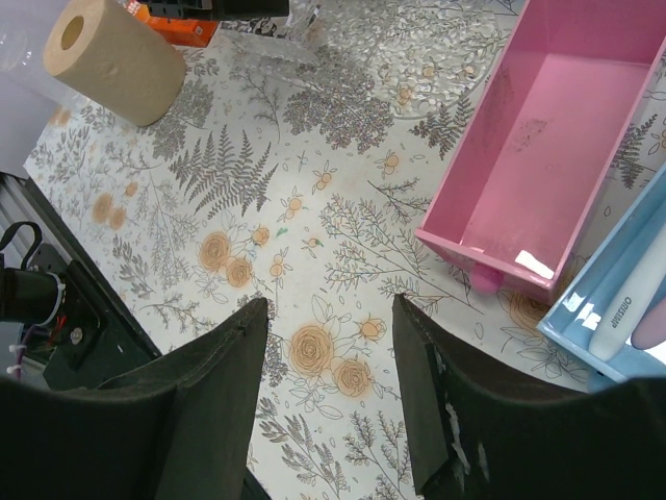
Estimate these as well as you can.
Input: I'd like the distance from the camera to the blue bin at <583, 314>. In cm, please.
Output: 24
Input: Need depth of the white toothbrush at <623, 314> from the camera. In cm, please.
Output: 21
Input: What's the depth of the pink bin at <541, 156> in this frame? In cm, please.
Output: 27
Input: Under 20 cm from the camera, the paper roll at <105, 57>?
Output: no
Input: How far is the point at <42, 254> from me, looking through this camera? In cm, please.
Output: 55
Input: Please tell me whether the point at <168, 86> or the point at <553, 99> is farther from the camera.
Output: point at <168, 86>
Input: Need to know if the point at <74, 386> is further from the camera than the point at <594, 152>.
Output: yes
